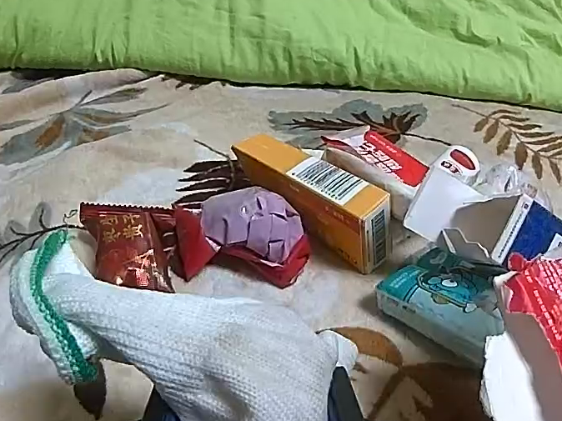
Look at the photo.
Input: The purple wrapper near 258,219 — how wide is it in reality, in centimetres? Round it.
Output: Somewhere near 3 centimeters.
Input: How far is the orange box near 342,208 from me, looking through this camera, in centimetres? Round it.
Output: That's 26 centimeters.
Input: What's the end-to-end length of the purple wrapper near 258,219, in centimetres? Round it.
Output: 6 centimeters or so.
